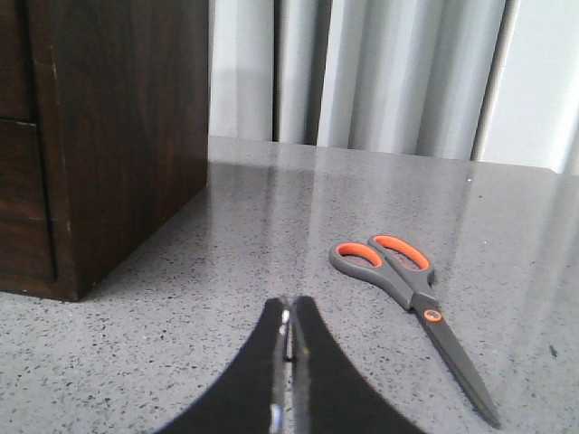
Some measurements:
the scissors located at x=407, y=284 range from camera - 0.319m.
the drawer located at x=24, y=248 distance along gripper axis - 0.146m.
the scissors located at x=407, y=284 sideways distance from gripper - 0.084m to the right.
the drawer located at x=24, y=248 side-to-side offset - 0.159m to the left.
